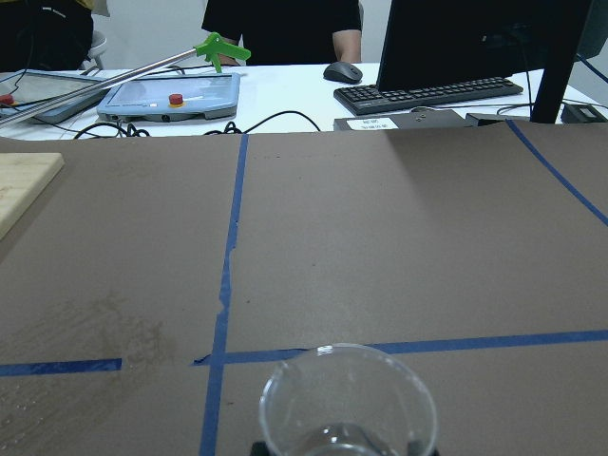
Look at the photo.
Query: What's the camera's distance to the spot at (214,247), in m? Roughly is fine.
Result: 0.44 m from the camera.
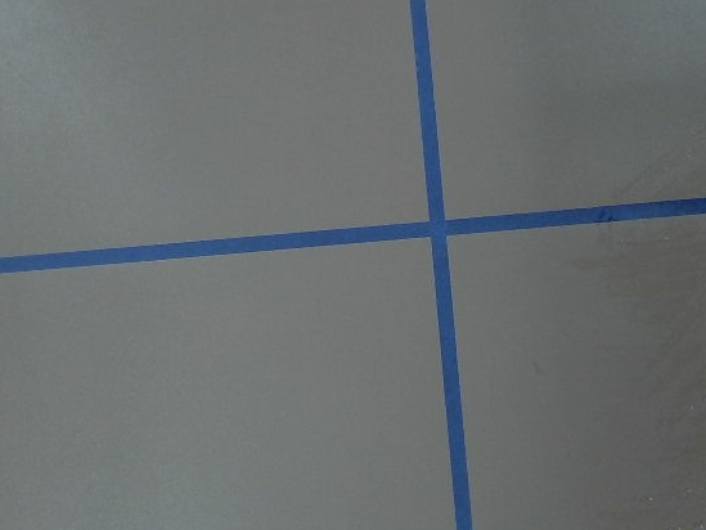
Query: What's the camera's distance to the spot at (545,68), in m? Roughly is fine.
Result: 0.38 m from the camera.
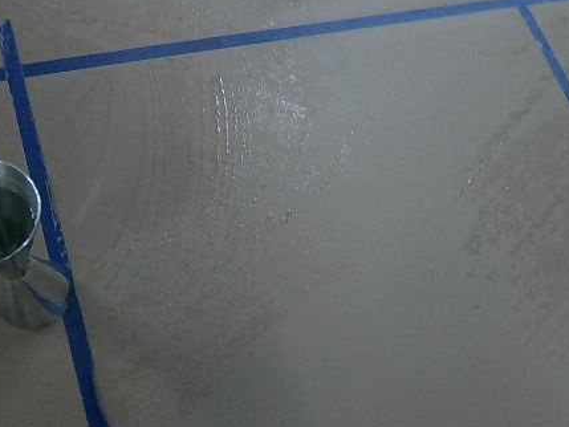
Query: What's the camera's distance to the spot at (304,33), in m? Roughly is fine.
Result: 0.47 m from the camera.
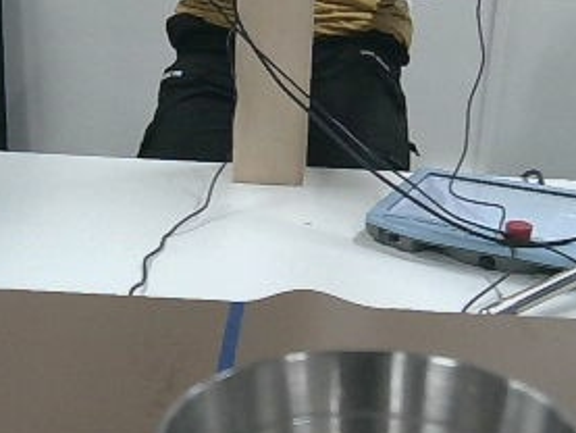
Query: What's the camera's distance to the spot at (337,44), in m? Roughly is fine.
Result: 1.59 m from the camera.
